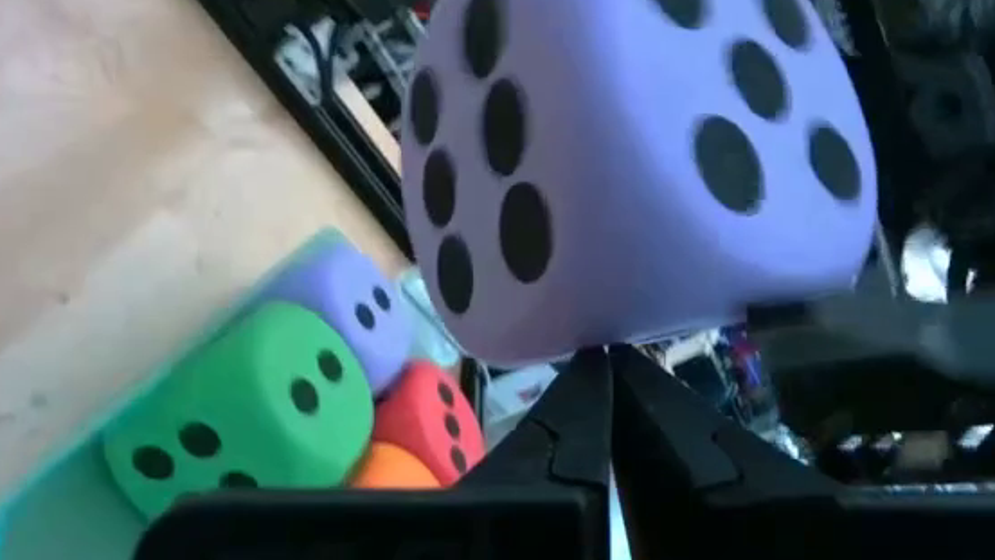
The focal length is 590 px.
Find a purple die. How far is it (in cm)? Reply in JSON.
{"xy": [639, 182], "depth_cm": 9.4}
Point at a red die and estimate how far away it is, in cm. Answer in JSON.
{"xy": [423, 418], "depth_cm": 32.9}
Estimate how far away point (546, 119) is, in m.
0.101
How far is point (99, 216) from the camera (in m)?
0.295
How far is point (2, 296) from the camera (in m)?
0.238
